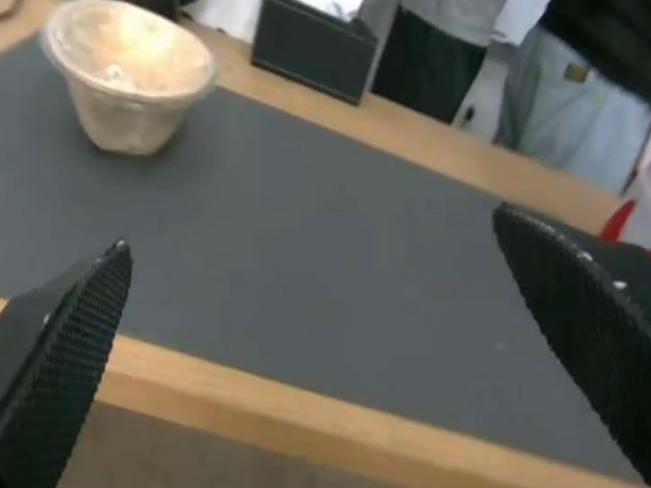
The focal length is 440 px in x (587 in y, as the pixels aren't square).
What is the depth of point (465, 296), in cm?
38.2
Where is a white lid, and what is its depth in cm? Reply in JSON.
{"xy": [118, 47], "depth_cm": 44.6}
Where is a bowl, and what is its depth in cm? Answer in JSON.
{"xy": [136, 69], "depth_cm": 44.1}
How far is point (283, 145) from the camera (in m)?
0.50
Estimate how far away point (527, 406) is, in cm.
30.0
